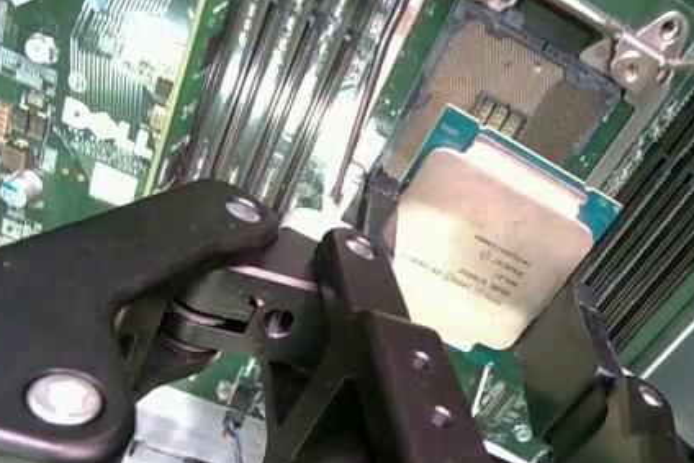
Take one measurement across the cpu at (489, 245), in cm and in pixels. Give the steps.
True span ≈ 4.3 cm
Endpoints: (403, 192), (559, 289)
Span in pixels = √((559 - 403)² + (289 - 192)²) = 184 px
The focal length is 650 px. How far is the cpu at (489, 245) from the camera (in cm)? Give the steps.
Distance from the camera = focal length · true span / span in pixels = 650 · 4.3 / 184 = 15.2 cm
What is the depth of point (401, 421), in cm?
7.5
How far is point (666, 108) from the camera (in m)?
0.182
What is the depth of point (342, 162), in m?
0.192
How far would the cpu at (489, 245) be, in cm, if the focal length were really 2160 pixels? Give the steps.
Distance from the camera = focal length · true span / span in pixels = 2160 · 4.3 / 184 = 50.5 cm
